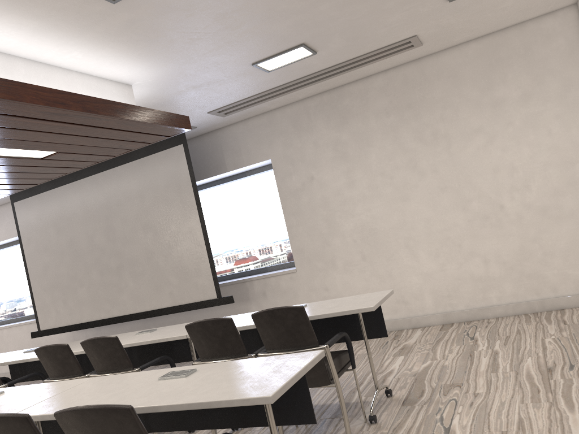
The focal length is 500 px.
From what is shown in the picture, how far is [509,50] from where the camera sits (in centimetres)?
515

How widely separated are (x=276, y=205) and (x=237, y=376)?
4.64 m

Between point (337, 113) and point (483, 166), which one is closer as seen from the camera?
point (483, 166)

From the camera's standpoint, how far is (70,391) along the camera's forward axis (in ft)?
9.04

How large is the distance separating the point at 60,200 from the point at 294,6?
193 inches

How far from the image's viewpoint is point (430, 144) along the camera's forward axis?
218 inches

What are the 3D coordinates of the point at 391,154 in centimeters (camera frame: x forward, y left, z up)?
(572, -116, 71)

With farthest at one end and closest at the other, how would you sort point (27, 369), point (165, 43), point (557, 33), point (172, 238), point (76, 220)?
1. point (76, 220)
2. point (172, 238)
3. point (27, 369)
4. point (557, 33)
5. point (165, 43)

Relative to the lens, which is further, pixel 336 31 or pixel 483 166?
pixel 483 166

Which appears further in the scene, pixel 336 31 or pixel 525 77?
pixel 525 77

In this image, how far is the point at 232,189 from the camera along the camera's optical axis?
7.09 metres

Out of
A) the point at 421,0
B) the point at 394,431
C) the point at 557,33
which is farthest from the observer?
the point at 557,33

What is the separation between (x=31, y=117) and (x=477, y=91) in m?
4.25

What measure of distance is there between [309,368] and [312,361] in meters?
0.05

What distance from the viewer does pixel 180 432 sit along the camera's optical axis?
13.3 ft

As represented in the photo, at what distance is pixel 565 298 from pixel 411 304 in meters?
1.55

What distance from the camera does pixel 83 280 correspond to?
6.93m

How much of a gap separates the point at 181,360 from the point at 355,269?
236 centimetres

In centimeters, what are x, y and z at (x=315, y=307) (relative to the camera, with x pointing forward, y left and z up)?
(375, -20, -67)

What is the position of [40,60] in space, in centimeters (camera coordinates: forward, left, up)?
(350, 174, 109)

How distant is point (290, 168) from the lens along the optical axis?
6.24 m

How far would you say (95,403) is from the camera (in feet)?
7.77

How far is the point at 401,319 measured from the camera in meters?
5.78
